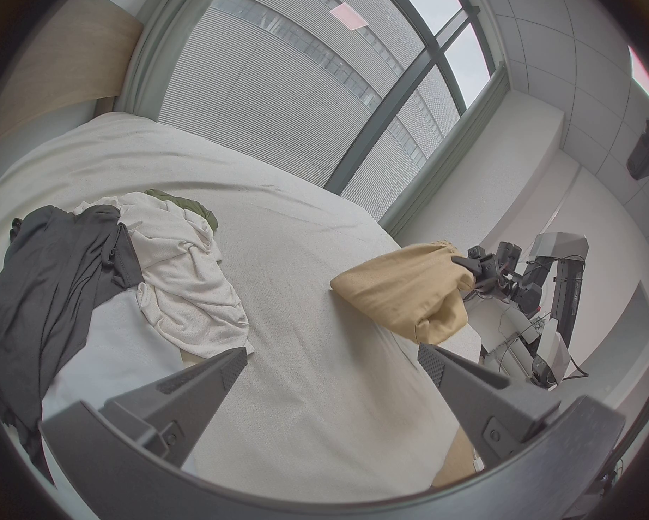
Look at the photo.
(1) Is pixel (214, 238) nearer to the point the photo was taken from than pixel (486, 306)? Reply YES or NO.
Solution: YES
(2) Is pixel (397, 199) nearer to the point the photo was taken from than pixel (163, 283)? Reply YES or NO.
Solution: NO
(3) Is pixel (412, 187) nearer to the point the photo was taken from than pixel (269, 266)? Reply YES or NO.
Solution: NO
(4) What distance is there between pixel (163, 283) and pixel (397, 199)? Measure in cm. Tell me briefly.
Solution: In the real scene, pixel (163, 283) and pixel (397, 199) are separated by 198 centimeters, point to point.
(5) Estimate how far from the lens pixel (344, 136) is. Measure in cm. Tell me briefly.
Solution: From where the picture was taken, pixel (344, 136) is about 127 centimeters away.
(6) Find the real distance, not the image one, between pixel (344, 136) and pixel (269, 266). Measure in cm. Tell me briefly.
Solution: The real-world distance between pixel (344, 136) and pixel (269, 266) is approximately 137 centimeters.
(7) how far pixel (214, 238) from pixel (412, 187)
Measure in cm. Tell me briefly.
Solution: The Euclidean distance from pixel (214, 238) to pixel (412, 187) measures 190 centimeters.
